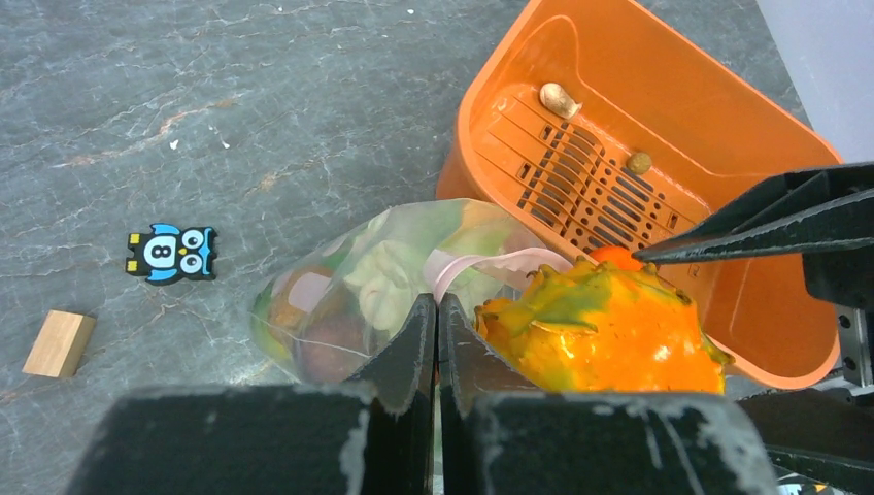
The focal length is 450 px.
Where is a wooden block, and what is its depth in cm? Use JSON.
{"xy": [58, 343], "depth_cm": 35.1}
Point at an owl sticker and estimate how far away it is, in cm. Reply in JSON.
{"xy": [169, 252], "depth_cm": 39.5}
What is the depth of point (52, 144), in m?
0.410
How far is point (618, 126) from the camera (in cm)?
54.5
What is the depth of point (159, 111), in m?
0.444
